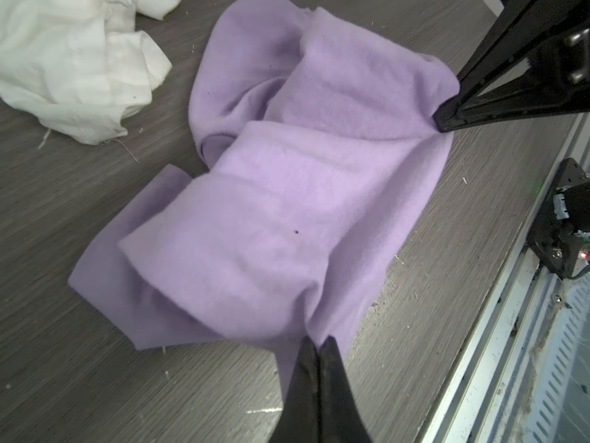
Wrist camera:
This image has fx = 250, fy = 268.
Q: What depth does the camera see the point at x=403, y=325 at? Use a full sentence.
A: From the viewpoint of this photo, the point at x=403, y=325 is 9.3 inches away.
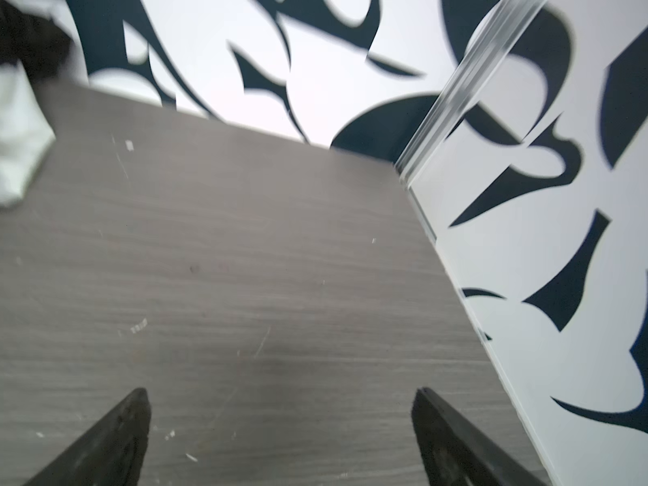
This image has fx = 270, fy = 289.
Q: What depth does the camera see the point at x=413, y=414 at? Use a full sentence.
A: From the viewpoint of this photo, the point at x=413, y=414 is 3.8 inches away.
